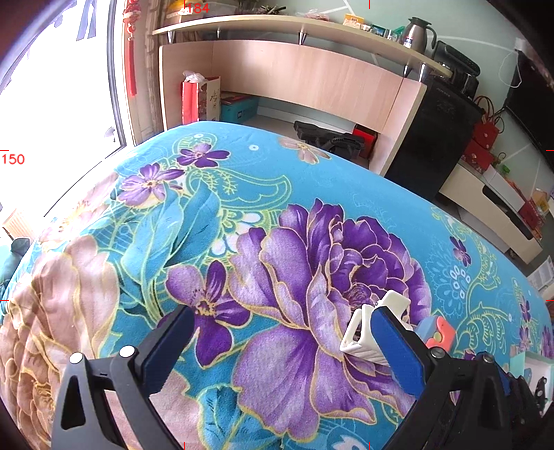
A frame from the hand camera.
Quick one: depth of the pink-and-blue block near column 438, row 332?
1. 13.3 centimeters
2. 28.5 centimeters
1. 13.3 centimeters
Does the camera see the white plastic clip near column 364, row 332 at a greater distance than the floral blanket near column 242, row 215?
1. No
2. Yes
1. No
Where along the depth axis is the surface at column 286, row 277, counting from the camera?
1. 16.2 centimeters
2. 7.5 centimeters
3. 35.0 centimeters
1. 16.2 centimeters
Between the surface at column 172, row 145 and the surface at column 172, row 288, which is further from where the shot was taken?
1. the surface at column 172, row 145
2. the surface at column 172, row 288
1. the surface at column 172, row 145
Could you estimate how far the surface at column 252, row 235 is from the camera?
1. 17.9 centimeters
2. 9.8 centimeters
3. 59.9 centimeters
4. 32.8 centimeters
1. 17.9 centimeters
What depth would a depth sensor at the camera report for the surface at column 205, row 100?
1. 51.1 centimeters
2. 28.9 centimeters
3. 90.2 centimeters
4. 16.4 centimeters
3. 90.2 centimeters
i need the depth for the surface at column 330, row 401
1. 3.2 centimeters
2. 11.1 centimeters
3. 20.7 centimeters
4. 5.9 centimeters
2. 11.1 centimeters
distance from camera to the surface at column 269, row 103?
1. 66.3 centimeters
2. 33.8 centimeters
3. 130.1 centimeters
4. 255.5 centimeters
3. 130.1 centimeters
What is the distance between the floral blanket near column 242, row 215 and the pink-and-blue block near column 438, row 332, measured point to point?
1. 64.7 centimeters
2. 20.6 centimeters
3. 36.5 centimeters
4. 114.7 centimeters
2. 20.6 centimeters
